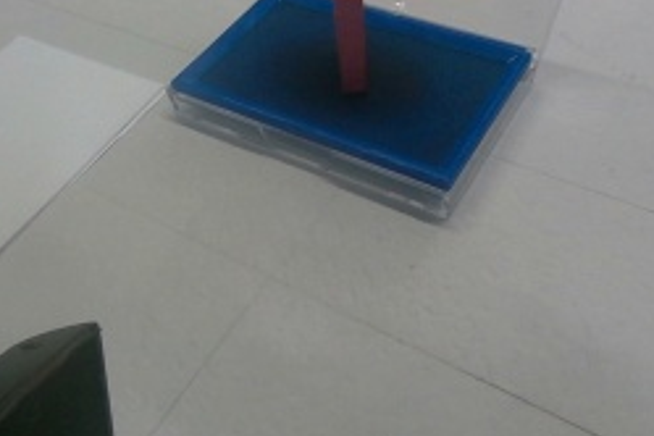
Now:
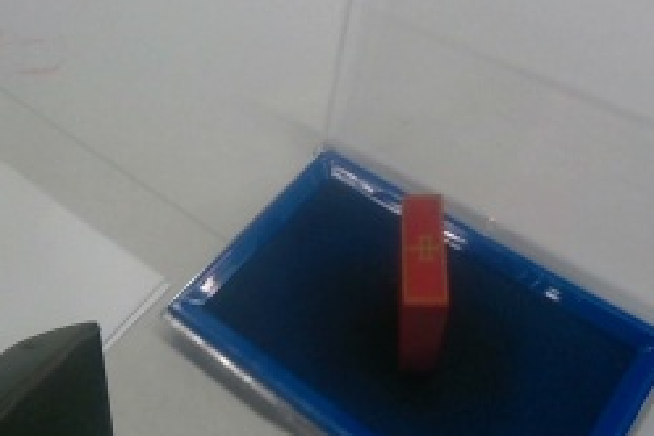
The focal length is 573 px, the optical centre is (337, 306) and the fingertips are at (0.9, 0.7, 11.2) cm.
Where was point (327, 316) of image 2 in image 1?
[288, 73]
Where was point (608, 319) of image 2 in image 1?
[482, 48]
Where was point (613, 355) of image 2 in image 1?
[488, 68]
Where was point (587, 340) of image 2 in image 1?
[470, 62]
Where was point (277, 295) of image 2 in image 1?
[251, 67]
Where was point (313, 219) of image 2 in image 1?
[271, 24]
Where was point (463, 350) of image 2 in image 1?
[386, 79]
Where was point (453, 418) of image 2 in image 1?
[383, 114]
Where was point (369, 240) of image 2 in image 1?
[312, 29]
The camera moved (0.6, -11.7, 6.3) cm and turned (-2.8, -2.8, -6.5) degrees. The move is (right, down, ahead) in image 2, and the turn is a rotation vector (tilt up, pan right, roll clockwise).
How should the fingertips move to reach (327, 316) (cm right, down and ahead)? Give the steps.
In image 1: (288, 73)
Lens distortion: small
Without the rotation = (288, 73) rotated by (2.8, 2.8, 6.5) degrees = (344, 38)
Disparity in y = 38 - 316 = -278 px
Pixels from centre = 38 - 306 = -268 px
Depth = (focal length × move down - pixels from centre × move ahead) / disparity = (573 × (-11.7) - (-268) × 6.3) / (-278) = (-6704.1 - (-1688.4)) / (-278) = -5015.7 / (-278) = 18.0 cm
Right of the camera = (x - centre x) × depth / focal length = (327 - 337) × 18.0 / 573 = -0.3 cm
Down from the camera = (y - centre y) × depth / focal length = (316 - 306) × 18.0 / 573 = 0.3 cm
Offset = (right, down, depth) - fingertips = (-0.3, 0.3, 18.0) - (0.9, 0.7, 11.2) = (-1.2, -0.4, 6.8) cm
Between the fingers? no
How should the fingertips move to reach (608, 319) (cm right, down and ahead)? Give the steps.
In image 1: (482, 48)
Lens distortion: small
Without the rotation = (482, 48) rotated by (2.8, 2.8, 6.5) degrees = (547, 30)
Disparity in y = 30 - 319 = -289 px
Pixels from centre = 30 - 306 = -276 px
Depth = (focal length × move down - pixels from centre × move ahead) / disparity = (573 × (-11.7) - (-276) × 6.3) / (-289) = (-6704.1 - (-1738.8)) / (-289) = -4965.3 / (-289) = 17.2 cm
Right of the camera = (x - centre x) × depth / focal length = (608 - 337) × 17.2 / 573 = 8.1 cm
Down from the camera = (y - centre y) × depth / focal length = (319 - 306) × 17.2 / 573 = 0.4 cm
Offset = (right, down, depth) - fingertips = (8.1, 0.4, 17.2) - (0.9, 0.7, 11.2) = (7.2, -0.3, 6.0) cm
Between the fingers? no
